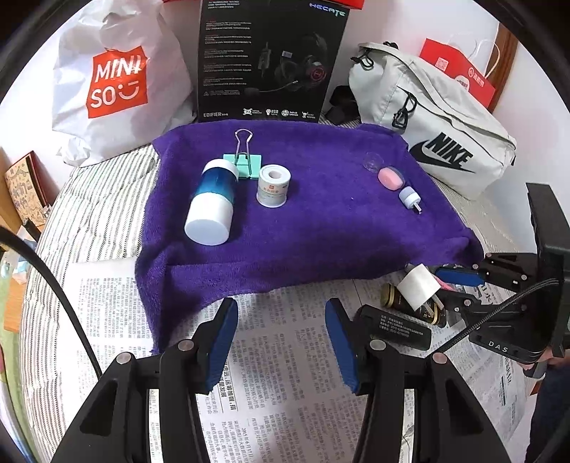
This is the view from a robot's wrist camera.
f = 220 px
### How far away does the spot at pixel (399, 192) sit from the point where this was shot?
0.259m from the camera.

### In the actual world, the spot at pixel (386, 284) is how far from the spot at pixel (163, 257)?
I'd say 0.180m.

### please estimate depth for the spot at pixel (200, 332)
Estimated at 0.085m.

